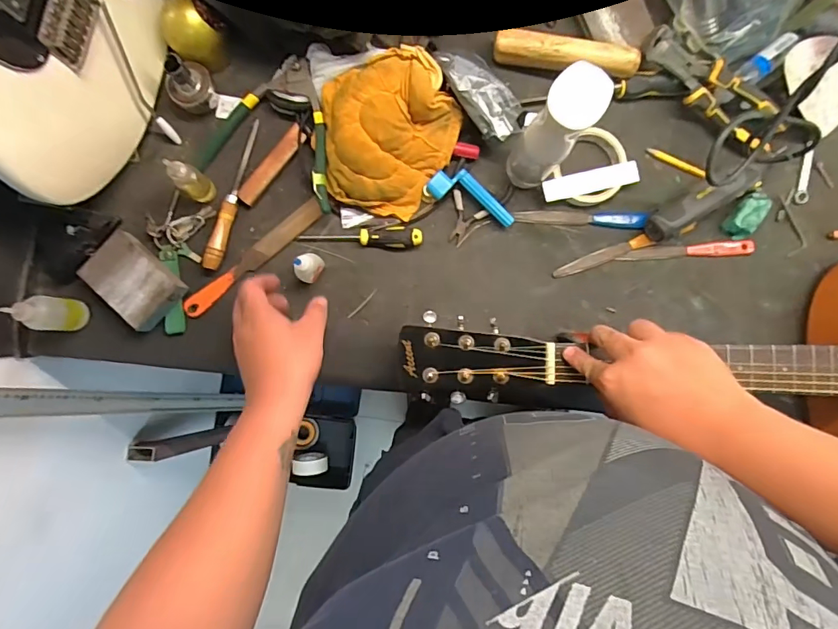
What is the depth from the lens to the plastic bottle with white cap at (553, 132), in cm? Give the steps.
Edge pixels: (599, 67), (519, 187)
Physical size across the view: about 15.4 cm
Size in pixels = sqrt((599 - 519)^2 + (187 - 67)^2) = 144 px
Focal length: about 470 px
Distance from the camera = focal length * physical size / size in pixels = 470 * 15.4 / 144 = 50.3 cm
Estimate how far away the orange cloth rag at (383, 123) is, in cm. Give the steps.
Edge pixels: (402, 45), (402, 220)
Physical size across the view: about 20.5 cm
Size in pixels = 220 - 45 = 175 px
Distance from the camera = focal length * physical size / size in pixels = 470 * 20.5 / 175 = 55.1 cm
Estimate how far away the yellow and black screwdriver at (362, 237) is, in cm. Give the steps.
Edge pixels: (297, 238), (424, 237)
Physical size across the view: about 15.4 cm
Size in pixels = sqrt((424 - 297)^2 + (238 - 237)^2) = 127 px
Distance from the camera = focal length * physical size / size in pixels = 470 * 15.4 / 127 = 57.0 cm
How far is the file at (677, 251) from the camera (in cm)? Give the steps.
Edge pixels: (621, 255), (755, 249)
Physical size across the view: about 17.0 cm
Size in pixels = sqrt((755 - 621)^2 + (255 - 249)^2) = 134 px
Distance from the camera = focal length * physical size / size in pixels = 470 * 17.0 / 134 = 59.6 cm
